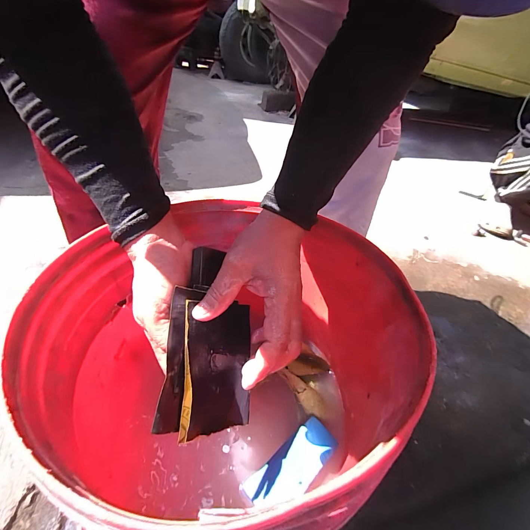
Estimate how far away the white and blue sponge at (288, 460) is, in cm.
29.4
